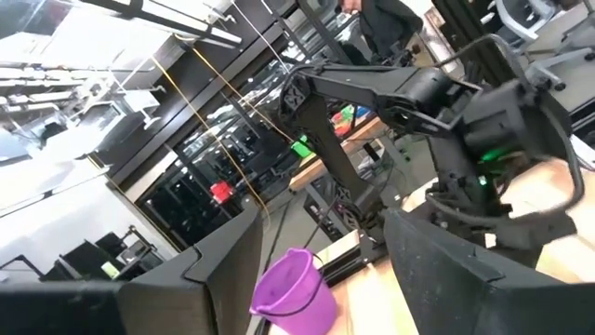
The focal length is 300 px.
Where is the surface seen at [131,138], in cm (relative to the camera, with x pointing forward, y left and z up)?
(506.4, 284.1, 54.9)

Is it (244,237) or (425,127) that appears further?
(425,127)

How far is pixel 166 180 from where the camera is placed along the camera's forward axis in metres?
5.198

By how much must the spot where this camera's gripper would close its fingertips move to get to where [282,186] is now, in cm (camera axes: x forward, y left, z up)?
(501.7, 30.1, -25.2)

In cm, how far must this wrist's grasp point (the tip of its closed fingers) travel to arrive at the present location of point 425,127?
27.5

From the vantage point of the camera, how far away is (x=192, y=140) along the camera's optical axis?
502.5cm

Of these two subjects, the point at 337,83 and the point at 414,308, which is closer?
the point at 414,308

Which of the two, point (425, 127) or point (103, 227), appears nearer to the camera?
point (425, 127)

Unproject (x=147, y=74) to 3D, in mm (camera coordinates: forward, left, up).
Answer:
(4727, 2403, 1513)

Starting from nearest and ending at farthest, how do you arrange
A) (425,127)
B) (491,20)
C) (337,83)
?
(425,127) → (337,83) → (491,20)

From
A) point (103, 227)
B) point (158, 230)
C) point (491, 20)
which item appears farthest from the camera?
point (158, 230)

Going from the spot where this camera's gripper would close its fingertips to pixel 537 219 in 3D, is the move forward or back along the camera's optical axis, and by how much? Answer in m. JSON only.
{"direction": "forward", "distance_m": 0.165}

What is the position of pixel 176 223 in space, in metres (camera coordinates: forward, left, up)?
(5.373, 2.205, -0.952)

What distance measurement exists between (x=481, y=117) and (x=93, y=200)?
570.4 centimetres

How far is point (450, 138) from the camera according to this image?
13.14 inches

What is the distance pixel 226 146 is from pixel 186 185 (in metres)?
1.014

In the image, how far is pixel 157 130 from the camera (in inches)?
197.78

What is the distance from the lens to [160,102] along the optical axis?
4903 mm

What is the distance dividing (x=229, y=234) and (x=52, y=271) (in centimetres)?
508.0

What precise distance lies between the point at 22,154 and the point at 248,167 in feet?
9.475

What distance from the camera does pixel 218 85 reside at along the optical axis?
15.678ft

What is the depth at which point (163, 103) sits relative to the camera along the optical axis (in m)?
4.901

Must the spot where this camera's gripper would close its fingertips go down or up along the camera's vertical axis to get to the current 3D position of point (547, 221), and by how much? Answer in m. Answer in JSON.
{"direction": "down", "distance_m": 0.028}

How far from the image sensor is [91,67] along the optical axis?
380.1cm

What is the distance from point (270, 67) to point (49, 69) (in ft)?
8.923

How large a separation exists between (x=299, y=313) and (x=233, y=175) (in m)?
4.690

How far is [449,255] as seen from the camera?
0.225 ft
